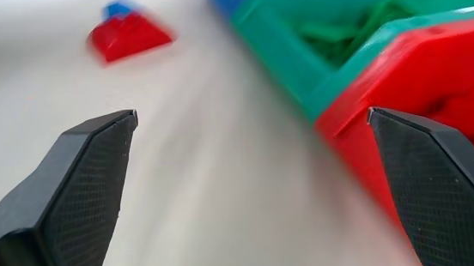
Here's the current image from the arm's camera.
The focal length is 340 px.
The physical width of the red brick at pixel (129,35) comes out to 3.2 cm.
The maximum extent of the red brick at pixel (129,35) is roughly 5.6 cm.
From the look of it, the red brick at pixel (129,35) is 26.6 cm from the camera.
